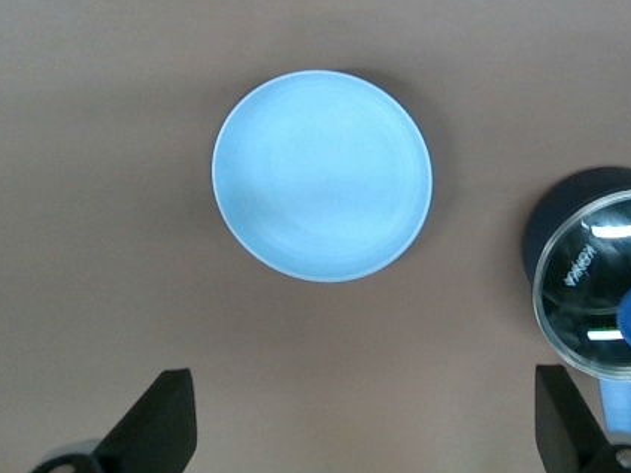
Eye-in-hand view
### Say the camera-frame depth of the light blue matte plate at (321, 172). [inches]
21.4 in.

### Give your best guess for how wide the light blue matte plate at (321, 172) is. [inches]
7.9 in.

